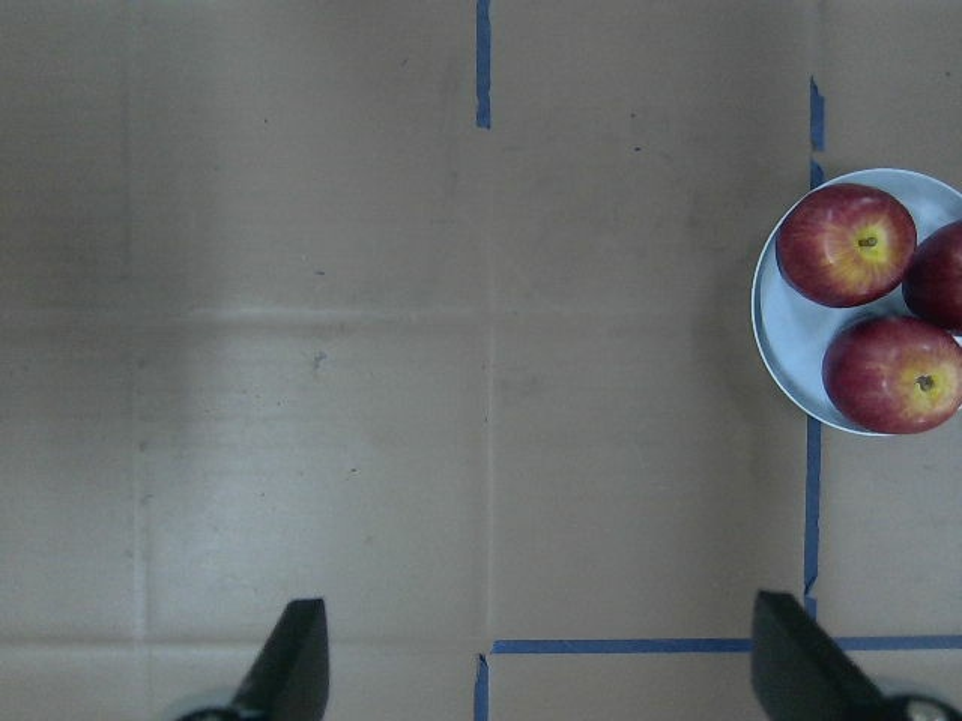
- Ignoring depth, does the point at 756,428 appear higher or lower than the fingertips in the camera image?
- Higher
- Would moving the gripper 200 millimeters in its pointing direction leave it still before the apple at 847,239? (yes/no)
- Yes
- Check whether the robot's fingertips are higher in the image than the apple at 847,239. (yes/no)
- No
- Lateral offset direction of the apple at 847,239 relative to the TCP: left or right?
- Right
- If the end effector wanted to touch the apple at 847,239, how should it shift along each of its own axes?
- Right by 203 millimeters, then up by 104 millimeters, then forward by 271 millimeters
